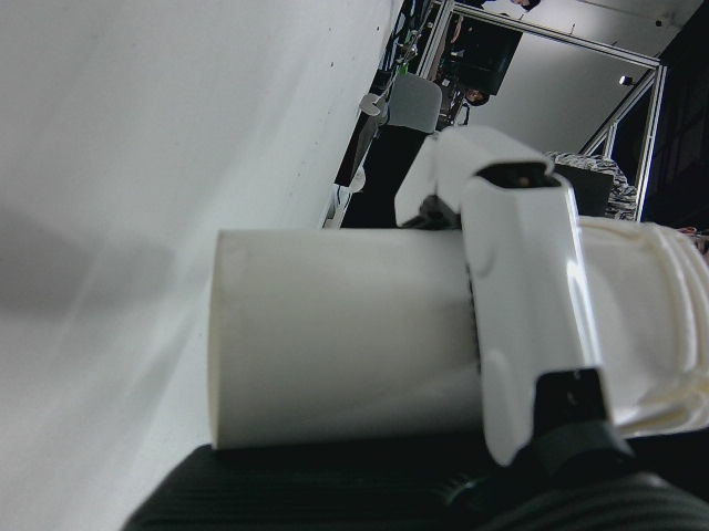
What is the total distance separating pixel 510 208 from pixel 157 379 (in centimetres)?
20.7

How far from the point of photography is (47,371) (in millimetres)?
162

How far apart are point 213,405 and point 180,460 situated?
0.238 metres

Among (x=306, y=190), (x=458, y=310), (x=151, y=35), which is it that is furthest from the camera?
(x=306, y=190)

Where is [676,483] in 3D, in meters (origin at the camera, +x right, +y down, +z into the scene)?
(0.111, 0.074, 0.177)

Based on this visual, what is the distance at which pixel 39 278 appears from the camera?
14.6 cm

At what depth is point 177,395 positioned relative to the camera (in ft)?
0.928

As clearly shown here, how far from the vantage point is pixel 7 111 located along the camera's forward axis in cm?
11.7

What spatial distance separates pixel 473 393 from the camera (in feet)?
0.379

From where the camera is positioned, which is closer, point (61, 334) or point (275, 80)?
point (61, 334)

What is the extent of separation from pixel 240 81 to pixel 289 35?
0.204 feet

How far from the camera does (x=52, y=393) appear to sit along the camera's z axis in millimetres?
169

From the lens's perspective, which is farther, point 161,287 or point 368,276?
point 161,287

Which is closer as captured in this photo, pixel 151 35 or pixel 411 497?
pixel 411 497

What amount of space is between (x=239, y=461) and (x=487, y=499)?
52 millimetres

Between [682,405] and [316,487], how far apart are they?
3.37 inches

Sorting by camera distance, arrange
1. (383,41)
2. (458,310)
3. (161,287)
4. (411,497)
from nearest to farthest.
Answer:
(411,497) → (458,310) → (161,287) → (383,41)

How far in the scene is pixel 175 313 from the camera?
0.804 ft

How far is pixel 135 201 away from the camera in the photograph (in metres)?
0.182

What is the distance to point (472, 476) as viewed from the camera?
0.111 meters

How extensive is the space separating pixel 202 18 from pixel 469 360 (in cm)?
15.6

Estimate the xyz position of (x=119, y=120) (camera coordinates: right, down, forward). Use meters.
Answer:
(-0.073, -0.046, 0.158)

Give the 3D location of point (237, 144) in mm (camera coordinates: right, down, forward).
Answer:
(-59, -62, 256)
